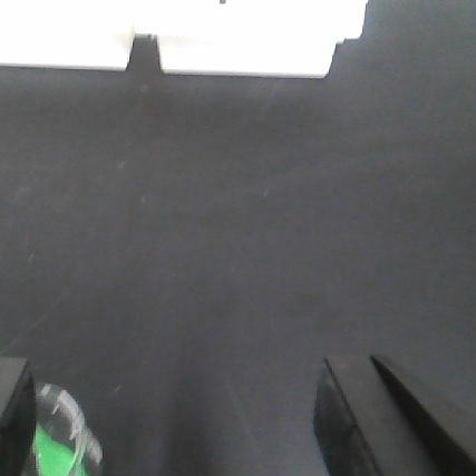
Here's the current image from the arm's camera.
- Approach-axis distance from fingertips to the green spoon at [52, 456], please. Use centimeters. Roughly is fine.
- ~10 cm
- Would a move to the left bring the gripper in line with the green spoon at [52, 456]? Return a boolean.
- True
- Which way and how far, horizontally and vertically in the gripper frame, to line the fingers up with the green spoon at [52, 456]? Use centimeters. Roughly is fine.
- 6 cm to the left / 11 cm down
